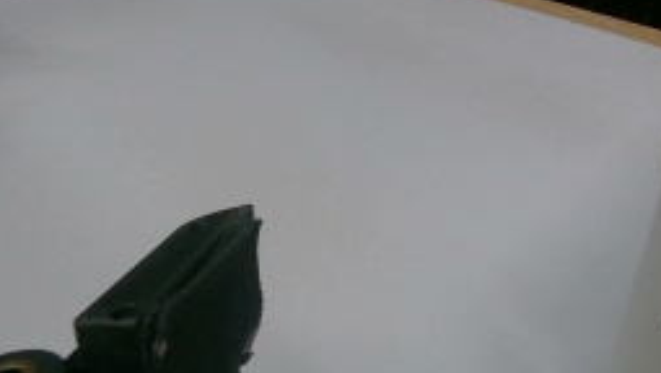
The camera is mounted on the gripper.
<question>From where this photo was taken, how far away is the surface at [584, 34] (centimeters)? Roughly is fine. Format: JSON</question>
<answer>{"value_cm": 42}</answer>
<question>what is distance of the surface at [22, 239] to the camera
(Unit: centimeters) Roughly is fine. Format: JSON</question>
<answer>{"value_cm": 26}</answer>
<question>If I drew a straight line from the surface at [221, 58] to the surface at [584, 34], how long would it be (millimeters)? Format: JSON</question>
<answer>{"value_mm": 272}</answer>
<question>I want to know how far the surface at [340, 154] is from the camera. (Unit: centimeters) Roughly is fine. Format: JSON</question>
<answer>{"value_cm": 29}</answer>
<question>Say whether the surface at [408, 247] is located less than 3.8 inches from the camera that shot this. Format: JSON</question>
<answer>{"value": false}</answer>
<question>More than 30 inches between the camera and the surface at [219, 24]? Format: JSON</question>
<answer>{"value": false}</answer>
